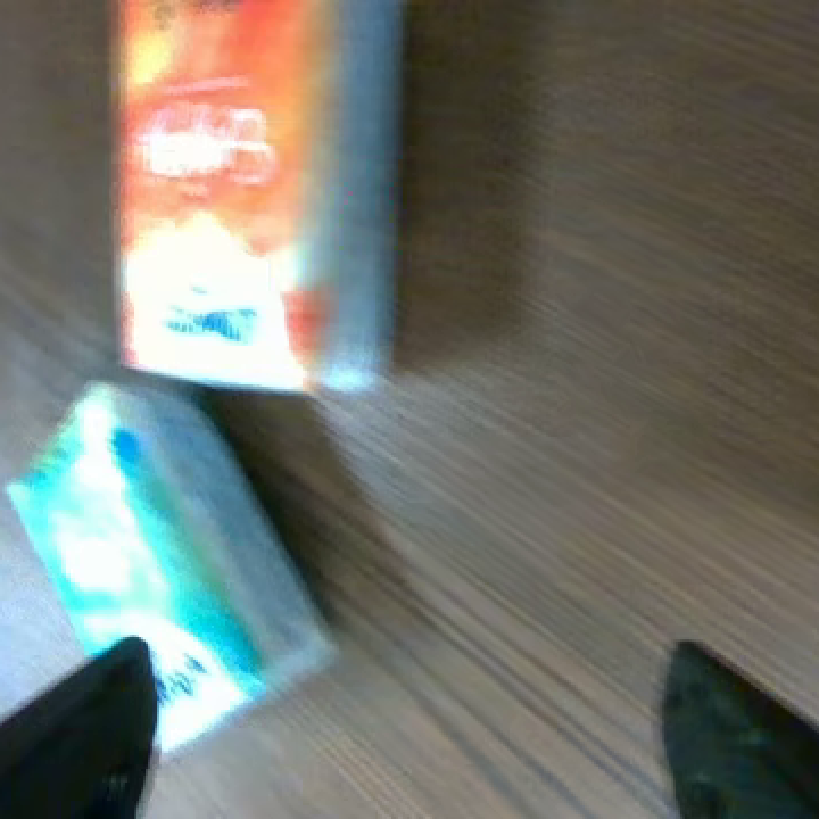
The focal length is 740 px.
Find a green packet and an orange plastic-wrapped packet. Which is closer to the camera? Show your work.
Green packet: pixel (155, 544), depth ≈ 15.1 cm
Orange plastic-wrapped packet: pixel (258, 78), depth ≈ 12.4 cm
Comparison: 12.4 < 15.1
Closer: orange plastic-wrapped packet
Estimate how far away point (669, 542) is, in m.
0.126
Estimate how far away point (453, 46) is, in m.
0.136
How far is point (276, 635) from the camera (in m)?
0.152
